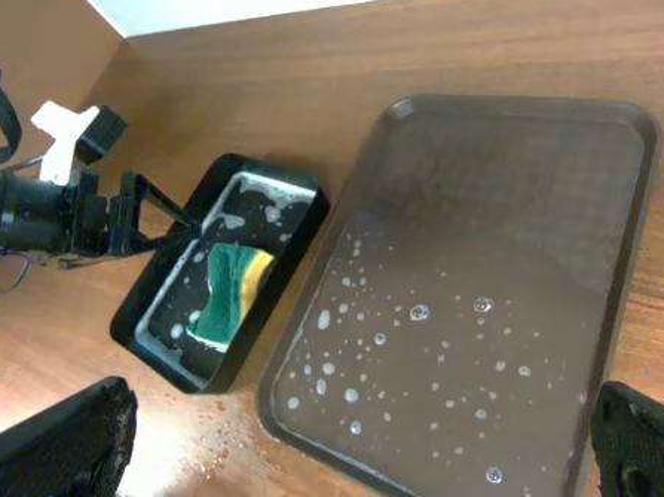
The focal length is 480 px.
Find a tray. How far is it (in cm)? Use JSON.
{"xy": [440, 362], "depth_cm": 43.0}
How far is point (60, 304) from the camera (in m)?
0.692
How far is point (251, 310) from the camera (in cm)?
50.3
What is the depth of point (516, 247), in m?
0.455
